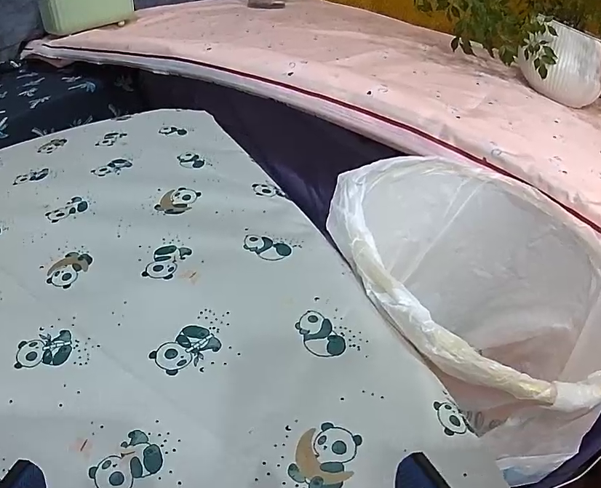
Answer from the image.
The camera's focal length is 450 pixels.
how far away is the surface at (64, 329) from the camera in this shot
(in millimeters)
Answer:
It's roughly 226 millimeters from the lens.
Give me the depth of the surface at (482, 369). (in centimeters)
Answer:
It's about 21.4 centimeters away.
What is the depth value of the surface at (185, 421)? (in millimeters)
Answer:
Somewhere near 190 millimeters.
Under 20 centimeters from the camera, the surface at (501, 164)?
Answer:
no
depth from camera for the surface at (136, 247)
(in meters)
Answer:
It's 0.288 meters away.
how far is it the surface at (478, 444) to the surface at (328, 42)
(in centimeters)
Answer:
Just about 66.9 centimeters.
